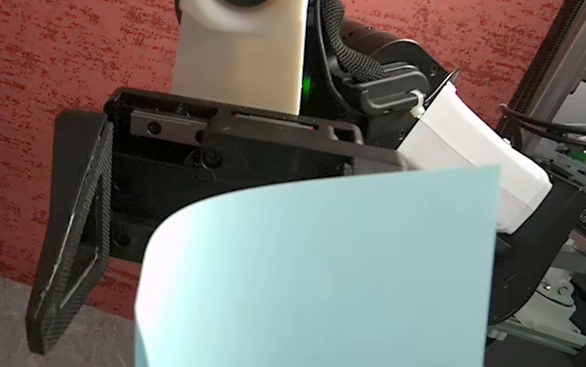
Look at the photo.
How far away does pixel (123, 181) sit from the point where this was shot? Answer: 19.7 cm, roughly.
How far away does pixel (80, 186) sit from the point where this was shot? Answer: 15.0 cm, roughly.
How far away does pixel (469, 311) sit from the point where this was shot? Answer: 11.7 cm, roughly.
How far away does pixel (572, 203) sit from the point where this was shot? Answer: 44.8 cm, roughly.
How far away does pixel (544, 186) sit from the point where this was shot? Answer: 43.3 cm, roughly.
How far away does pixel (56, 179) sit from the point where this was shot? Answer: 15.1 cm, roughly.
